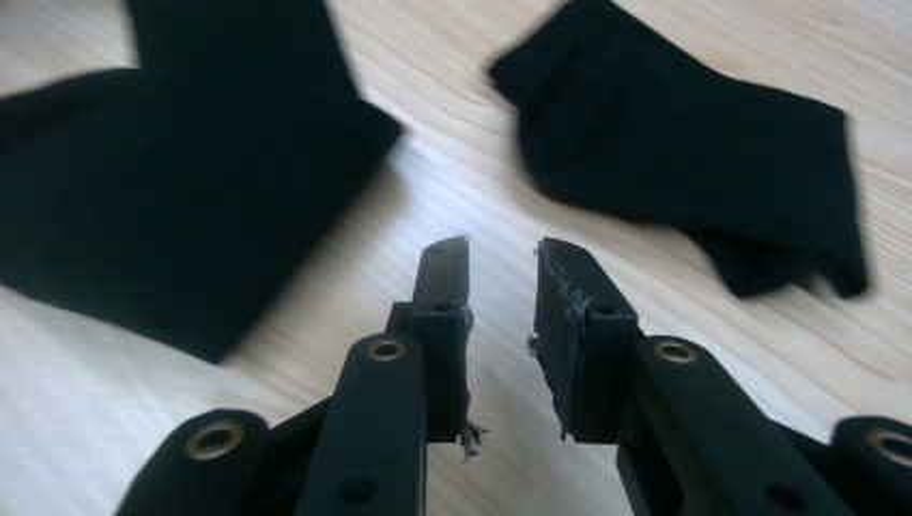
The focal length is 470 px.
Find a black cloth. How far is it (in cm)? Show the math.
Position in the image: (665, 145)
Edge pixels: (495, 65), (859, 236)
Size in the image = √((859 − 495)² + (236 − 65)²) = 402 px
Actual size ≈ 13.2 cm
Depth = focal length × actual size / size in the image = 470 × 13.2 / 402 = 15.4 cm
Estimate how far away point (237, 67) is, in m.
0.165
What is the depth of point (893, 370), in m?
0.143
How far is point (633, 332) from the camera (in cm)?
7.3
